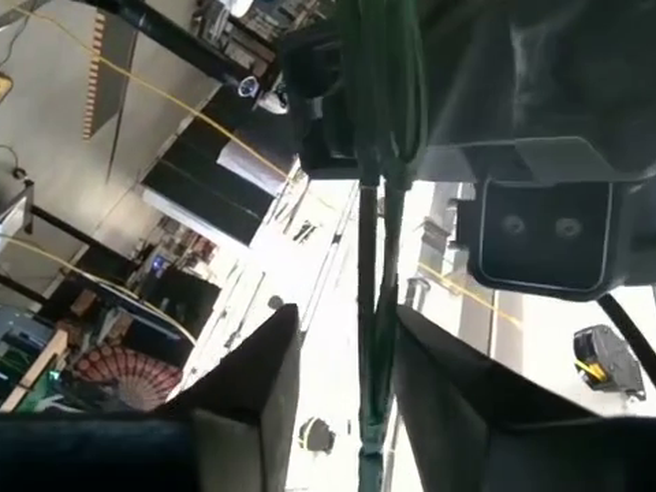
Q: closer one? the surface at (243, 379) / the surface at (278, 234)
A: the surface at (243, 379)
Q: For the surface at (137, 52) and the surface at (126, 339), which is farther from the camera?
A: the surface at (137, 52)
Q: Which one is more in the foreground, the surface at (226, 167) or the surface at (373, 100)?
A: the surface at (373, 100)
Q: Would you say the surface at (371, 19) sits under 3.4 centimetres away from the camera?
A: nope
